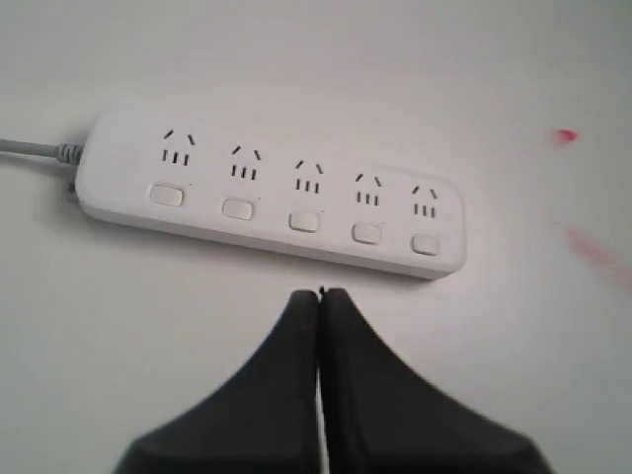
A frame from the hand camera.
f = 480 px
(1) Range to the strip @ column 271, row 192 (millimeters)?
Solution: 295 mm
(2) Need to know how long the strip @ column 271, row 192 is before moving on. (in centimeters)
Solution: 23.8 cm
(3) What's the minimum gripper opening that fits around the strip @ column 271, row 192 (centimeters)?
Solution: 6.7 cm
